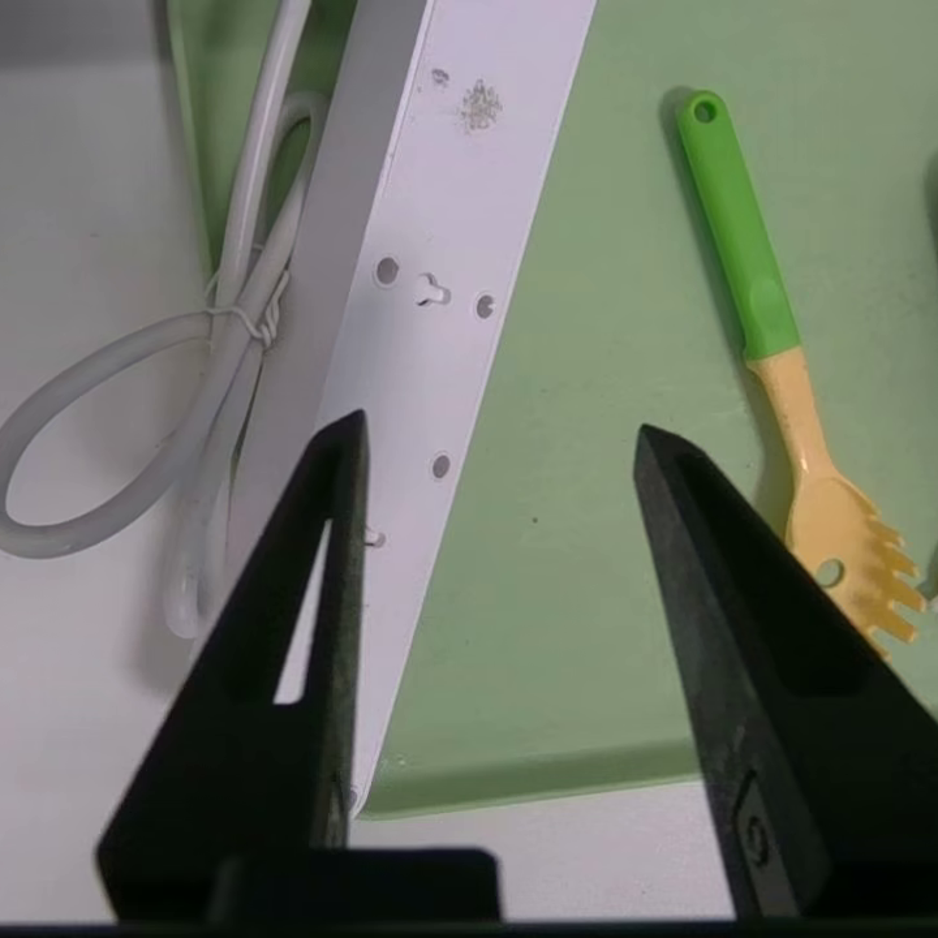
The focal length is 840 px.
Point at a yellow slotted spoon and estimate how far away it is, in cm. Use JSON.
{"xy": [842, 542], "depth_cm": 25.8}
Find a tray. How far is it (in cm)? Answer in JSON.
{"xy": [882, 89], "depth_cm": 24.6}
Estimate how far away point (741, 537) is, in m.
0.108
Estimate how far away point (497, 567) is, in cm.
26.0
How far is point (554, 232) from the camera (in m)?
0.245
